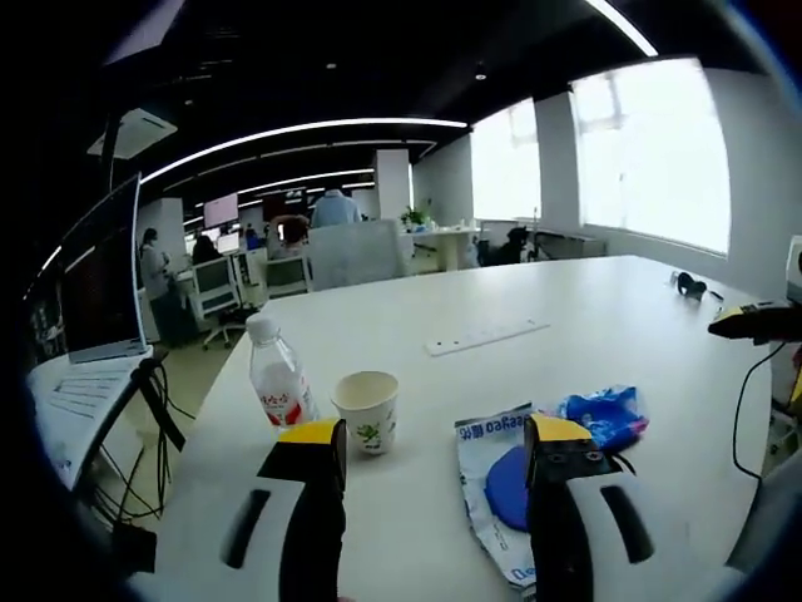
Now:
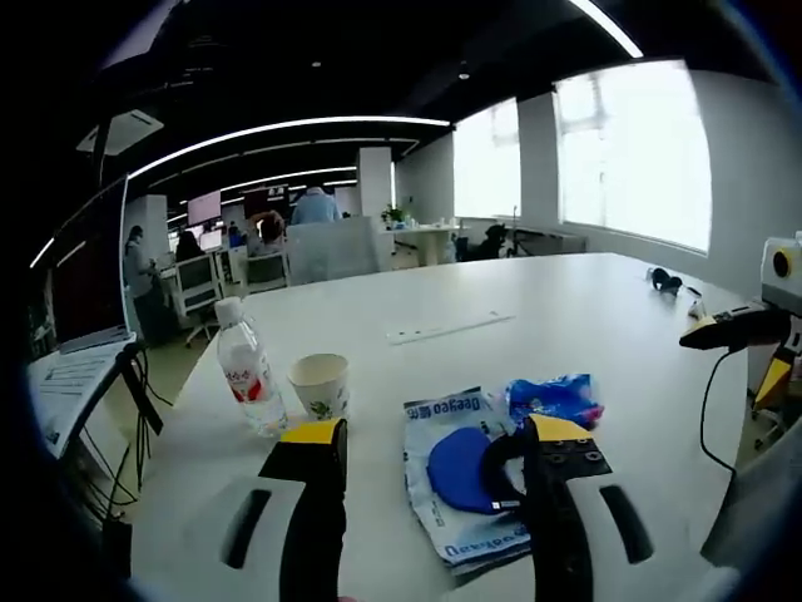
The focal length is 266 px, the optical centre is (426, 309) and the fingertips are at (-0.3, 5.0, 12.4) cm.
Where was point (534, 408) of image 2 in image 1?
[585, 423]
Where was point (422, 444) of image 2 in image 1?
[478, 466]
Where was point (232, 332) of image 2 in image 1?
[268, 352]
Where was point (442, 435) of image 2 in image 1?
[498, 455]
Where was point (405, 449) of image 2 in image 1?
[461, 472]
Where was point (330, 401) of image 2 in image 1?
[378, 425]
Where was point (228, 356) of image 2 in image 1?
[262, 376]
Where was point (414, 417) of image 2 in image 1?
[466, 436]
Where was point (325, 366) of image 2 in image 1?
[372, 387]
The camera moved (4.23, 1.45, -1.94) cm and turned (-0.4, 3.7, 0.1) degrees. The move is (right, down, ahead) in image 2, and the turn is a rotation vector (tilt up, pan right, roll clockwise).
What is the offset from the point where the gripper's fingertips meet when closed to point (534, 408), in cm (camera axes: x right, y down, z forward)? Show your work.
Same point in image 1: (585, 423)
Lens distortion: too large to triangulate
Estimated depth ~ 28.4 cm
Right of the camera ~ 13.0 cm
Down from the camera ~ 11.8 cm
From the fingertips = (right, down, depth) - fingertips = (13.0, 11.8, 28.4) - (-0.3, 5.0, 12.4) = (13.3, 6.8, 16.0) cm
Between the fingers? no
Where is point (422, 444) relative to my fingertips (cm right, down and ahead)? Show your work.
Same point in image 1: (478, 466)
Lens distortion: too large to triangulate
Estimated depth ~ 26.2 cm
Right of the camera ~ -0.4 cm
Down from the camera ~ 14.7 cm
From the fingertips = (right, down, depth) - fingertips = (-0.4, 14.7, 26.2) - (-0.3, 5.0, 12.4) = (-0.1, 9.7, 13.8) cm
Between the fingers? no
